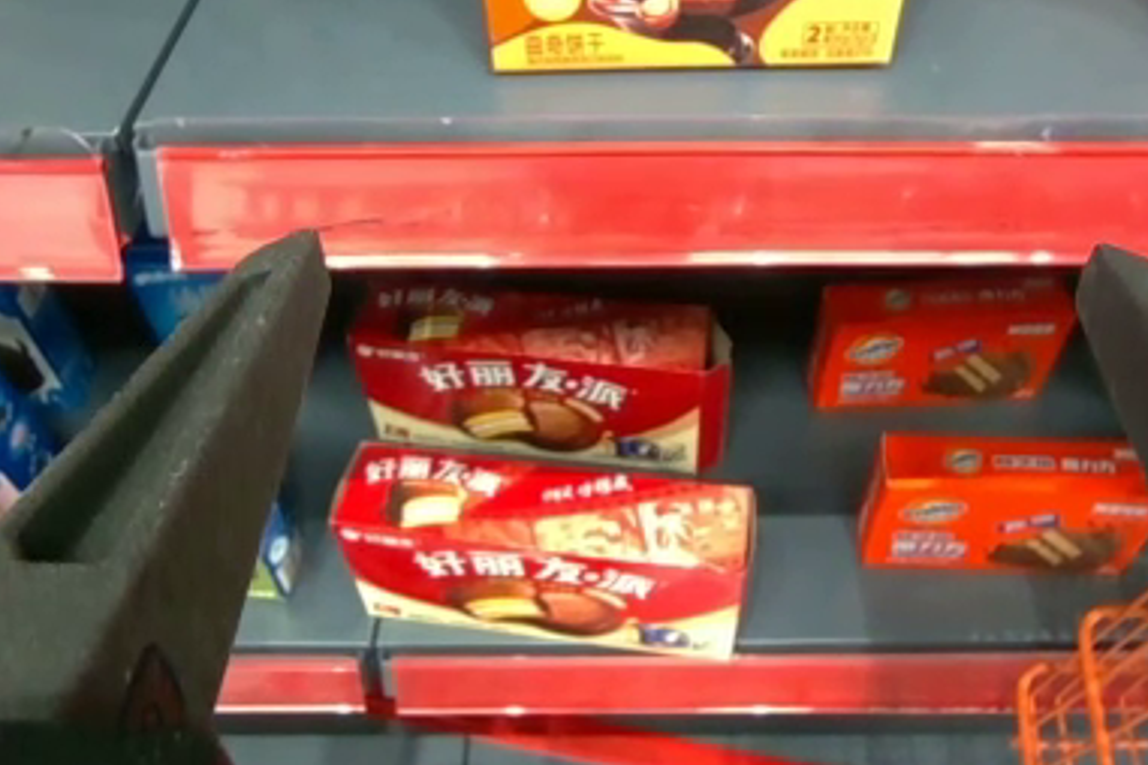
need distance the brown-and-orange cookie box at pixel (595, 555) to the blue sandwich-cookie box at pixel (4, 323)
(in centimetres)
about 39.0 centimetres
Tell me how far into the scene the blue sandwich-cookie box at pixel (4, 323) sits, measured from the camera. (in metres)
about 0.592 metres
